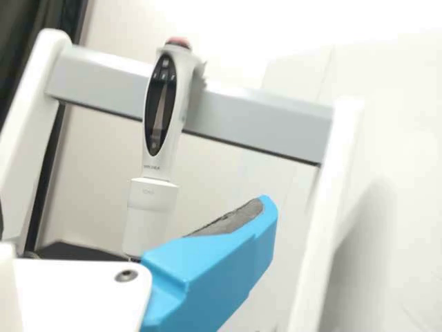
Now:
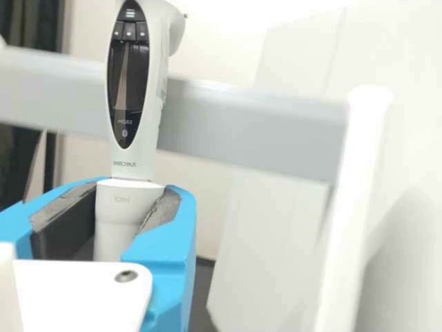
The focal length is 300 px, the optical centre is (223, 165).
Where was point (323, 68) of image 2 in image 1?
[314, 91]
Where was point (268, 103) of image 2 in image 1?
[275, 102]
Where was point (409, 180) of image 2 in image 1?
[377, 171]
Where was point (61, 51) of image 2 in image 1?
hidden
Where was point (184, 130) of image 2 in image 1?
[211, 117]
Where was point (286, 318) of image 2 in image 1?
[275, 299]
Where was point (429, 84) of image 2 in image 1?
[392, 101]
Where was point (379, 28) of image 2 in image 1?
[357, 61]
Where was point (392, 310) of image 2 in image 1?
[363, 275]
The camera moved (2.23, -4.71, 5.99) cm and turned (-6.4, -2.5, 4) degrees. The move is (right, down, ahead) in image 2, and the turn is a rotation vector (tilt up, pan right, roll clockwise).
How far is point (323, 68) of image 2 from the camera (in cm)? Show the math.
Match in image 1: (314, 91)
Lens distortion: small
Without the rotation = (314, 91) rotated by (6.4, 2.5, -4) degrees = (325, 46)
Shift in y = 46 - 68 = -22 px
Pixels from centre = 46 - 165 = -119 px
Depth = (focal length · move down - pixels from centre · move ahead) / shift = (300 · (-4.71) - (-119) · 5.99) / (-22) = (-1413 - (-712.81)) / (-22) = -700.19 / (-22) = 31.8 cm
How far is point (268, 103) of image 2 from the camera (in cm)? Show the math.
Match in image 1: (275, 102)
Lens distortion: small
Without the rotation = (275, 102) rotated by (6.4, 2.5, -4) degrees = (285, 61)
Shift in y = 61 - 103 = -42 px
Pixels from centre = 61 - 165 = -104 px
Depth = (focal length · move down - pixels from centre · move ahead) / shift = (300 · (-4.71) - (-104) · 5.99) / (-42) = (-1413 - (-622.96)) / (-42) = -790.04 / (-42) = 18.8 cm
